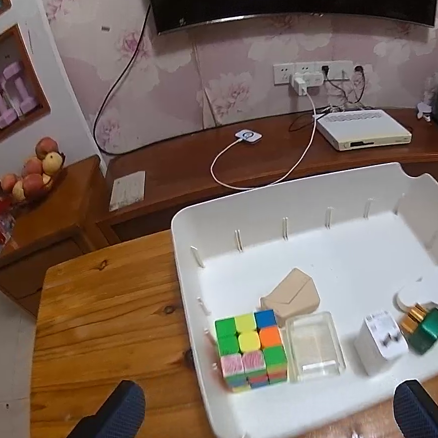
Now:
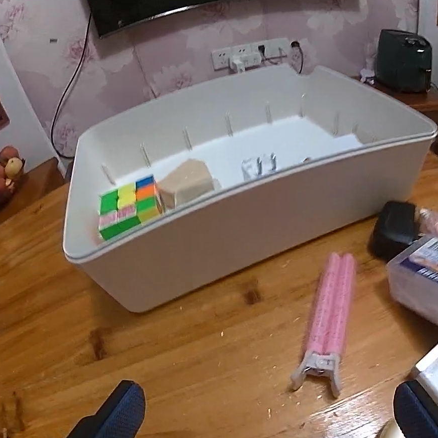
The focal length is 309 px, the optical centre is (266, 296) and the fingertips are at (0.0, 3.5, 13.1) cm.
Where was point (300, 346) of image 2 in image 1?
out of view
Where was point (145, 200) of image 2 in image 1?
[272, 349]
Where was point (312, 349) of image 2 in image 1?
out of view
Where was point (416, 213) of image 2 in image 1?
out of view
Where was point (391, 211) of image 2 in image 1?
out of view
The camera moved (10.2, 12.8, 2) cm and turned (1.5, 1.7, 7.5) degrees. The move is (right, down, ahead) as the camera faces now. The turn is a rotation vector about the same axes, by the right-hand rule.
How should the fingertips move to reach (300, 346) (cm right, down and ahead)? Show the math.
In image 1: out of view, so can't triangulate
Estimated depth ≈ 21.0 cm
Right of the camera = (x - centre x) * depth / focal length = (300 - 266) * 21.0 / 309 = 2.3 cm
Down from the camera = (y - centre y) * depth / focal length = (346 - 296) * 21.0 / 309 = 3.4 cm
Offset = (right, down, depth) - fingertips = (2.3, 3.4, 21.0) - (0.0, 3.5, 13.1) = (2.3, -0.1, 7.9) cm
Between the fingers? no
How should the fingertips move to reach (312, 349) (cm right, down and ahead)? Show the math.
In image 1: out of view, so can't triangulate
Estimated depth ≈ 18.4 cm
Right of the camera = (x - centre x) * depth / focal length = (312 - 266) * 18.4 / 309 = 2.7 cm
Down from the camera = (y - centre y) * depth / focal length = (349 - 296) * 18.4 / 309 = 3.2 cm
Offset = (right, down, depth) - fingertips = (2.7, 3.2, 18.4) - (0.0, 3.5, 13.1) = (2.7, -0.3, 5.3) cm
Between the fingers? no
